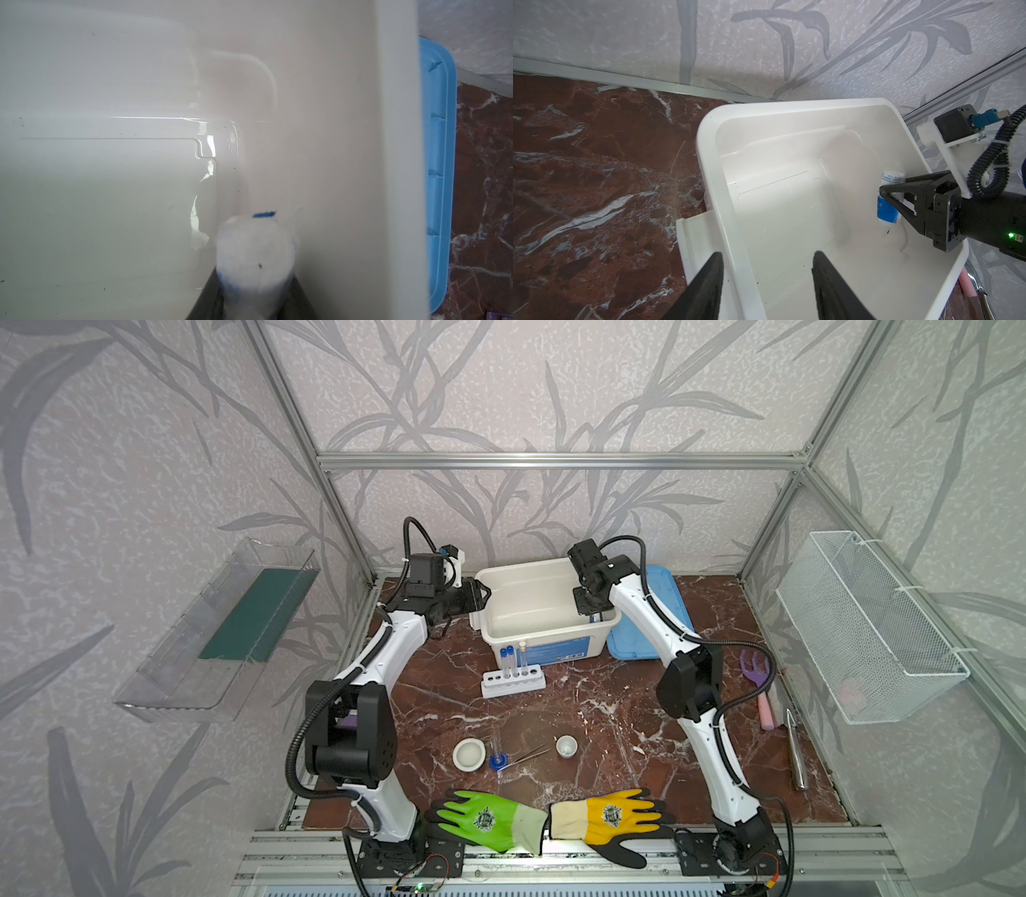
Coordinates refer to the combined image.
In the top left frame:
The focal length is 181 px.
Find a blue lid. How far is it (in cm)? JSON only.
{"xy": [438, 166], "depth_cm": 24.8}
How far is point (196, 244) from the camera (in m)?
0.197
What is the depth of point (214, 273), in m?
0.079
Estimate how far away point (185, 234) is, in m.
0.195
